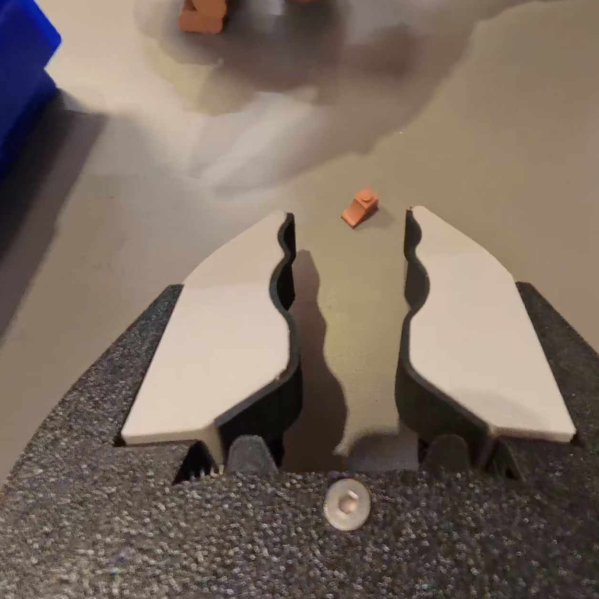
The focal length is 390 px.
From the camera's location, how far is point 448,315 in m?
0.081

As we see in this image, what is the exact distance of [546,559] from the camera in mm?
46

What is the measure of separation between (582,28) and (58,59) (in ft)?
0.942

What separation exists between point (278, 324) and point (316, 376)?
3.12 inches

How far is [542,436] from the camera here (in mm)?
61

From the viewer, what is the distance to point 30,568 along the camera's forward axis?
0.191 feet

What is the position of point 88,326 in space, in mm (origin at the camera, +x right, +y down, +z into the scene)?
(-84, 8, 177)

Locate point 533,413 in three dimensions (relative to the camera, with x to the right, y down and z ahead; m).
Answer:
(0.040, 0.019, 0.063)

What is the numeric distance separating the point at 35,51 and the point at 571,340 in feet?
0.737

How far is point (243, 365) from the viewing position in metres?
0.078

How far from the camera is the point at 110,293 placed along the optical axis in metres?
0.178

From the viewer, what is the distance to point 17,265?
187mm

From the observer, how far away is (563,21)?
0.573 ft

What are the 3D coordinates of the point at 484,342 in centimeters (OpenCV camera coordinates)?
(3.8, 0.8, 7.5)

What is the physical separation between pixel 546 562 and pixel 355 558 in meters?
0.022

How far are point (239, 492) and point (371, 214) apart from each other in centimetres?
13.5

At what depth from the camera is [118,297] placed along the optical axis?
0.583 feet

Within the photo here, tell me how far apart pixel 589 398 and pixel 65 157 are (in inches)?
8.93
